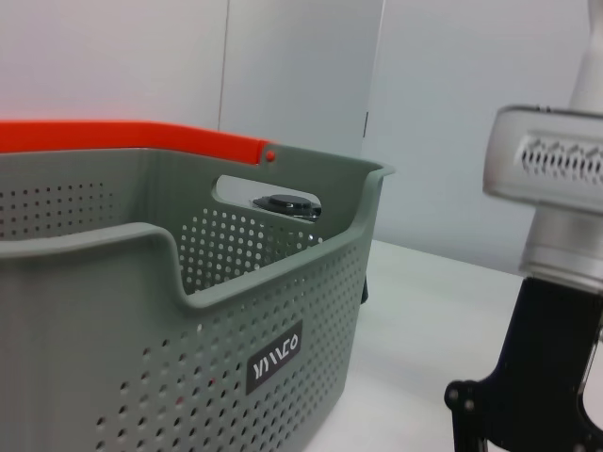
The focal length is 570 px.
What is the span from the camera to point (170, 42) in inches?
21.72

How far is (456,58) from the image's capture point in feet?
2.975

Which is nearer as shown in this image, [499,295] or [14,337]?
[14,337]

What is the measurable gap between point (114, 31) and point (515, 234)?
2.227 feet

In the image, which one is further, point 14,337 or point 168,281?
point 168,281

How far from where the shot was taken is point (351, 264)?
0.396m

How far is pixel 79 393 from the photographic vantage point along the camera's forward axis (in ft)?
0.647

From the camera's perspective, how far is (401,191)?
3.224 feet

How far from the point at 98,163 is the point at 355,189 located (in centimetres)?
22.0

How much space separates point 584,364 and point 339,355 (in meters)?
0.184

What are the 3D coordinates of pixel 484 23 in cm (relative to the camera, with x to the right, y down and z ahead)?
(28.7, -31.5, 88.0)

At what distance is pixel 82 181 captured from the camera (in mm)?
483

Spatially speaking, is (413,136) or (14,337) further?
(413,136)

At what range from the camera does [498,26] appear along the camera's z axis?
0.872m

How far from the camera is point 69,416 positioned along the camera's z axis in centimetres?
19.5

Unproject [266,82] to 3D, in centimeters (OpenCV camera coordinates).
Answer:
(-3.6, -18.2, 70.8)

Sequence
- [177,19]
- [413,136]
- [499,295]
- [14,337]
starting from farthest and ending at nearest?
1. [413,136]
2. [499,295]
3. [177,19]
4. [14,337]

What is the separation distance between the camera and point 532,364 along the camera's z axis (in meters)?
0.280

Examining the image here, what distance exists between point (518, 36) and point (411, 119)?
0.197 m

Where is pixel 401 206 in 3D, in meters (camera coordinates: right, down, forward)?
(0.183, -0.040, 0.987)

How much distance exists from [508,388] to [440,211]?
2.278 ft

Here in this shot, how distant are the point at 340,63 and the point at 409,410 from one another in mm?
564

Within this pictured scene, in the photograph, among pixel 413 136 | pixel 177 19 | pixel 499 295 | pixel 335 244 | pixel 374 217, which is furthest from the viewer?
pixel 413 136
